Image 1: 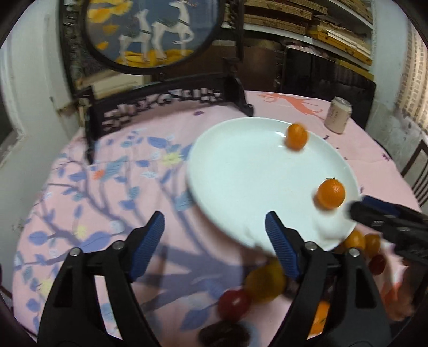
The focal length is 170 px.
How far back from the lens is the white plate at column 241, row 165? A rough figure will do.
About 244 millimeters
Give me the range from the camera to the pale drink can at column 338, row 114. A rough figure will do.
About 317 millimeters
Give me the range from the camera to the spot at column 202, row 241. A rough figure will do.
About 166 millimeters
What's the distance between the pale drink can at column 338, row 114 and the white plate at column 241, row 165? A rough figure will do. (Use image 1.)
About 321 millimeters
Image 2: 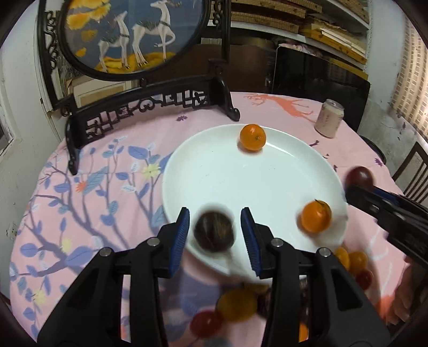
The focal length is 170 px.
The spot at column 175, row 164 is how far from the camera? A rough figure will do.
About 216 millimeters
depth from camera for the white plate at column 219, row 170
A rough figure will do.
About 244 millimeters
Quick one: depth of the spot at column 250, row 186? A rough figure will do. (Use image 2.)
About 227 millimeters
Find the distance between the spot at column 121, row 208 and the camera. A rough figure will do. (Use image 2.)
About 196 millimeters
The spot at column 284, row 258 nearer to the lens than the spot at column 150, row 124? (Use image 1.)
Yes
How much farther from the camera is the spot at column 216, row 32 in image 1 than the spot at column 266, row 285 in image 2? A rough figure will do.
158 millimeters
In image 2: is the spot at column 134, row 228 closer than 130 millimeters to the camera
No
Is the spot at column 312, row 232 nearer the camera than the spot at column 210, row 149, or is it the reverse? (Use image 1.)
The spot at column 312, row 232
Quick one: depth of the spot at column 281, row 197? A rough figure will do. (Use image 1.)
About 203 millimeters
